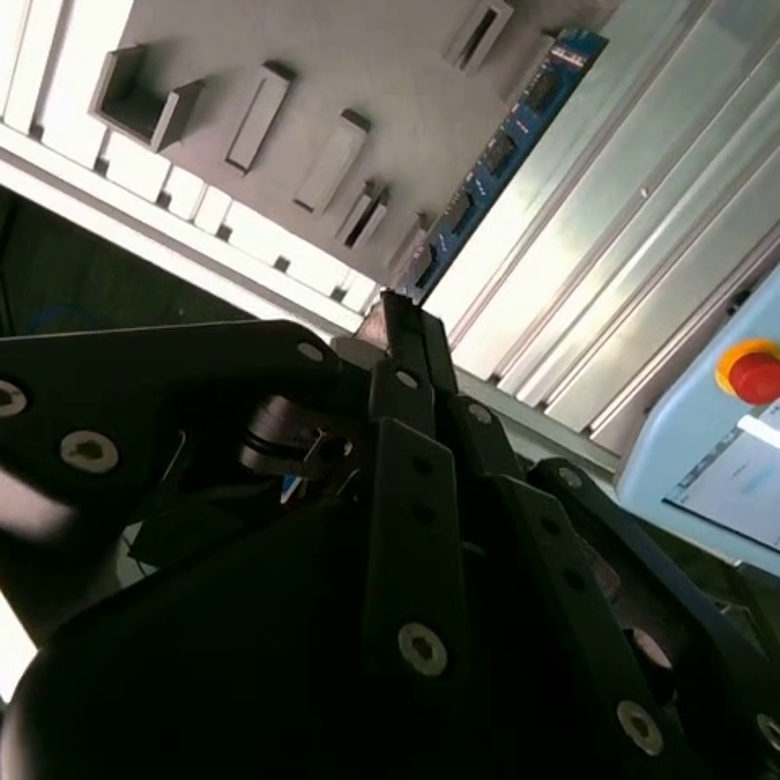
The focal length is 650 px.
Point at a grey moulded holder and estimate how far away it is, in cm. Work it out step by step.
Position in the image: (127, 106)
Endpoints: (101, 72), (187, 120)
Size in pixels = √((187 − 101)² + (120 − 72)²) = 98 px
Real size ≈ 4.6 cm
Depth = focal length × real size ÷ size in pixels = 650 × 4.6 ÷ 98 = 30.5 cm
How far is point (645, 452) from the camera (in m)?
0.41
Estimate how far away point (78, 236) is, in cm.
125.4
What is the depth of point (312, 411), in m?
0.11
